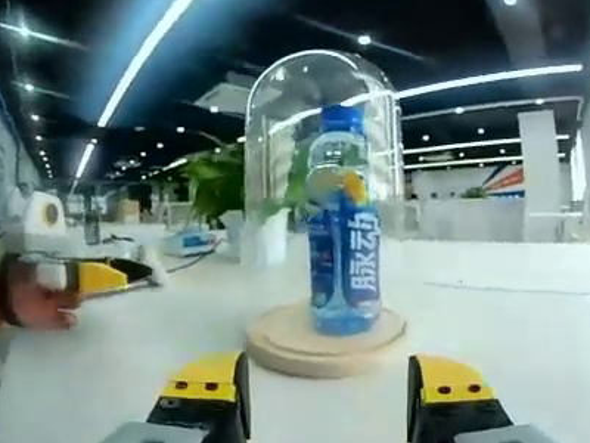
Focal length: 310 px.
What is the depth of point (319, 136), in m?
0.27
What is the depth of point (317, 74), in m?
0.25
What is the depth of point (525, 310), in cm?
31.2
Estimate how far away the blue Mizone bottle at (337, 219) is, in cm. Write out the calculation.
True size ≈ 6.1 cm
Endpoints: (308, 221), (377, 218)
Size in the image = √((377 − 308)² + (221 − 218)²) = 69 px
Depth = focal length × true size ÷ size in the image = 310 × 6.1 ÷ 69 = 27.4 cm
